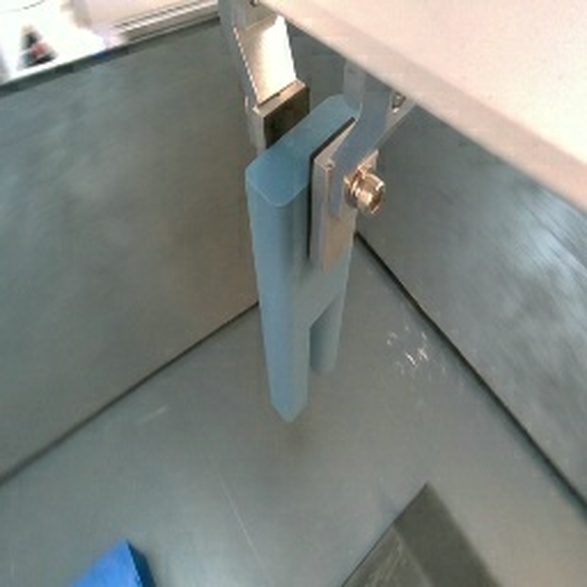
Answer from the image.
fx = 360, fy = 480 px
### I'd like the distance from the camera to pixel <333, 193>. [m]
0.127m

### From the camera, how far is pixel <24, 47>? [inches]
15.3in

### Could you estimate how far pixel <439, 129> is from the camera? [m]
0.404m

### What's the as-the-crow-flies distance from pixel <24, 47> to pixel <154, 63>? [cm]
18.8cm

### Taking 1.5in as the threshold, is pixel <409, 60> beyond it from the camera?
Yes

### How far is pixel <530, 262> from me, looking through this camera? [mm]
345mm

